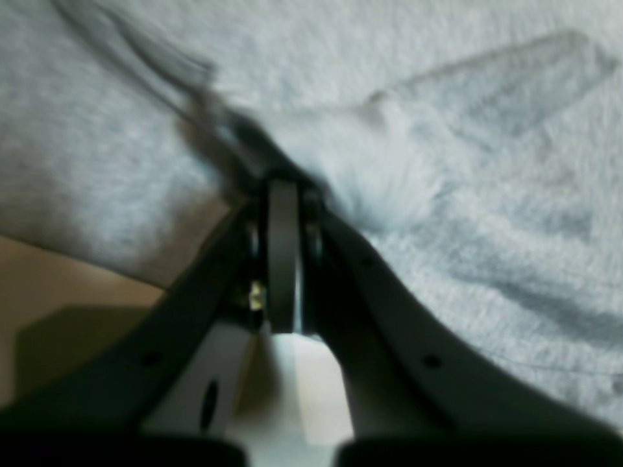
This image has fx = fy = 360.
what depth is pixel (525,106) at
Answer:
About 15.4 cm.
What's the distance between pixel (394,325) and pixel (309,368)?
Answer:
About 7.8 cm.
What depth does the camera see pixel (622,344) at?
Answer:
About 15.4 cm.
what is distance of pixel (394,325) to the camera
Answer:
About 6.5 cm.
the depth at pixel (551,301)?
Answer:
About 14.6 cm.
